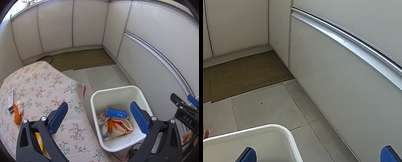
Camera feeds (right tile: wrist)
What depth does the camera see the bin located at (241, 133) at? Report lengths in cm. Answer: approximately 28.3cm
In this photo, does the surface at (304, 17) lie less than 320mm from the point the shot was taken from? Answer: no
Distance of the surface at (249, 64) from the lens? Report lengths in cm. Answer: approximately 97.7cm
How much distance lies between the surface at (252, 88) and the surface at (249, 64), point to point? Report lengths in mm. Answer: approximately 251mm
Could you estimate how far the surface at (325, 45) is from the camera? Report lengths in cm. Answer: approximately 44.2cm
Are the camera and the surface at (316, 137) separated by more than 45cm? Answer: yes
